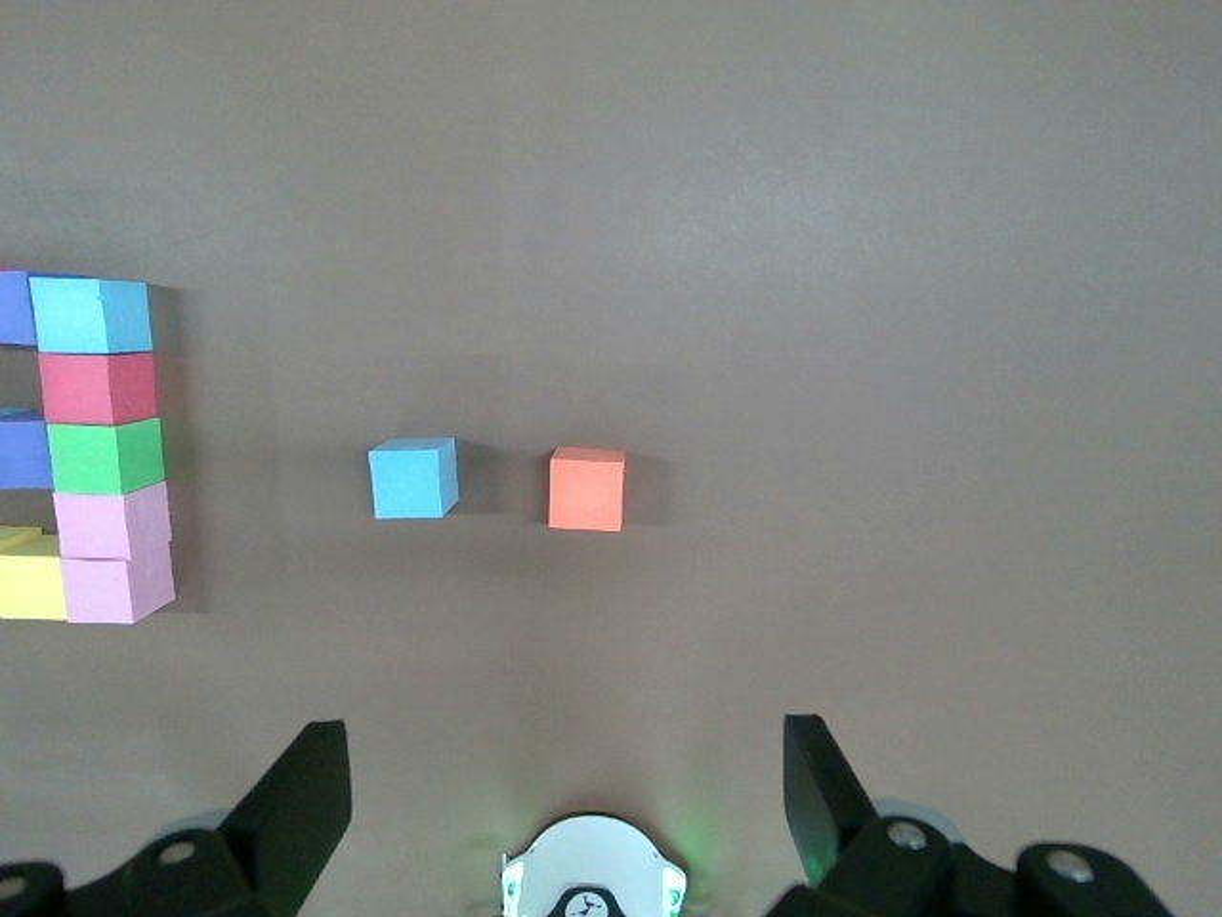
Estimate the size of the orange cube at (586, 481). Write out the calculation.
Physical span ~ 6.6 cm
Opposite edges: (585, 528), (588, 449)
Span in pixels = sqrt((588 - 585)**2 + (528 - 449)**2) = 79 px
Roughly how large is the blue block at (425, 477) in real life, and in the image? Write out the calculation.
Physical span ~ 7.1 cm
Opposite edges: (374, 480), (458, 476)
Span in pixels = sqrt((458 - 374)**2 + (480 - 476)**2) = 84 px
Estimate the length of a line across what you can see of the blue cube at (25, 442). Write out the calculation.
Physical span ~ 7.0 cm
Opposite edges: (25, 409), (25, 488)
Span in pixels = 488 - 409 = 79 px
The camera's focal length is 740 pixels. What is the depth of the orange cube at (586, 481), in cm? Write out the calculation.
Distance = focal length * physical span / span in pixels = 740 * 6.6 / 79 = 61.8 cm
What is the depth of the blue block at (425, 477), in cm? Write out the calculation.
Distance = focal length * physical span / span in pixels = 740 * 7.1 / 84 = 62.5 cm
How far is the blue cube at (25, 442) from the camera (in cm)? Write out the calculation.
Distance = focal length * physical span / span in pixels = 740 * 7.0 / 79 = 65.6 cm
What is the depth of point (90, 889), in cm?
10.5
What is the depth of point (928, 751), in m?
0.722
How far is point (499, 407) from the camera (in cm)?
66.7
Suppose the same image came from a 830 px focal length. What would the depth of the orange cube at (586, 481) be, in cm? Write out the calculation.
Distance = focal length * physical span / span in pixels = 830 * 6.6 / 79 = 69.3 cm
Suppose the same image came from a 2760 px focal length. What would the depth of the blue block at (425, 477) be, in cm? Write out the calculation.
Distance = focal length * physical span / span in pixels = 2760 * 7.1 / 84 = 233.3 cm
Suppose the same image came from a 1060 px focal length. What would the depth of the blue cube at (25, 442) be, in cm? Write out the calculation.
Distance = focal length * physical span / span in pixels = 1060 * 7.0 / 79 = 93.9 cm
